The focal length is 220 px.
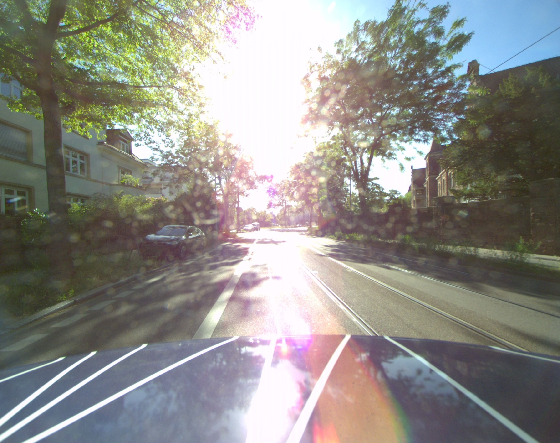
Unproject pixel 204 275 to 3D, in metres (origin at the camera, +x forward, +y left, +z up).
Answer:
(7.41, 2.63, -1.86)

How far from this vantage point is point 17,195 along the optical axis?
11.7 meters

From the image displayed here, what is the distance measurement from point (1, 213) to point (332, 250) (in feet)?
65.9

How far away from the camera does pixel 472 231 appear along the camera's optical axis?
1105cm

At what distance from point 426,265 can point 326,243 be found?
9.56m

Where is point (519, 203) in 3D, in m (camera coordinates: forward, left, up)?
(9.07, -9.69, 0.71)

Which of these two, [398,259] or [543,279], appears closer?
[543,279]

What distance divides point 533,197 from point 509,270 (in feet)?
14.3

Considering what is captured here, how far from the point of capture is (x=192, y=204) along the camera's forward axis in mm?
28225

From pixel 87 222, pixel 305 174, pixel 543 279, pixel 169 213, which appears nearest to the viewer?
pixel 543 279

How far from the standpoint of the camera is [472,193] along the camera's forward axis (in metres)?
16.4

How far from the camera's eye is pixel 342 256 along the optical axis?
11.2 metres

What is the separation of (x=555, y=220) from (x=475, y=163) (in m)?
6.83

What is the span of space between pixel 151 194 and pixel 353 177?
1477 inches

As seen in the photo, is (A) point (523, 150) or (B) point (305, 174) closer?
(A) point (523, 150)

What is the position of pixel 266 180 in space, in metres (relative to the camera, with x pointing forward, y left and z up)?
(37.04, 2.45, 6.98)

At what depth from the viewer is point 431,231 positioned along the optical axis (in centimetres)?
1383

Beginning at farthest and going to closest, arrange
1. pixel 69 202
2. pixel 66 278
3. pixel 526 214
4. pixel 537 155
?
pixel 69 202, pixel 537 155, pixel 526 214, pixel 66 278

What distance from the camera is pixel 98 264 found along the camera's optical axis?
6.76 meters

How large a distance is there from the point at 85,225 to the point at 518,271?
16170 mm

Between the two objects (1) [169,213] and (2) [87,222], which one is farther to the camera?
(1) [169,213]

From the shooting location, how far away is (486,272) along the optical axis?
6823 millimetres

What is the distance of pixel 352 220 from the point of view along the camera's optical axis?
25687 mm
